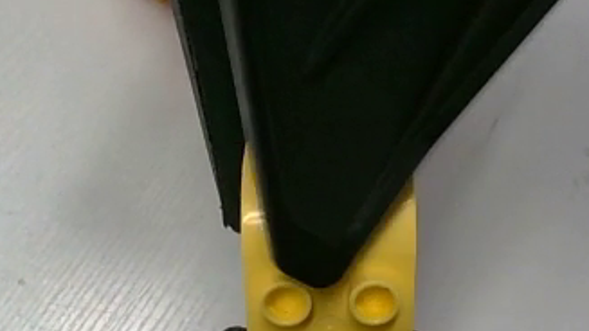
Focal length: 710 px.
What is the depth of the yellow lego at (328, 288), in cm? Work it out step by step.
Actual span ≈ 3.1 cm
Opposite edges: (245, 288), (413, 288)
Apparent span = 413 - 245 = 168 px
Distance = focal length * actual span / apparent span = 710 * 3.1 / 168 = 13.1 cm
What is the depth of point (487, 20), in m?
0.115
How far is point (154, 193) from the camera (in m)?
0.314
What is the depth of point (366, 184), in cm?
11.9
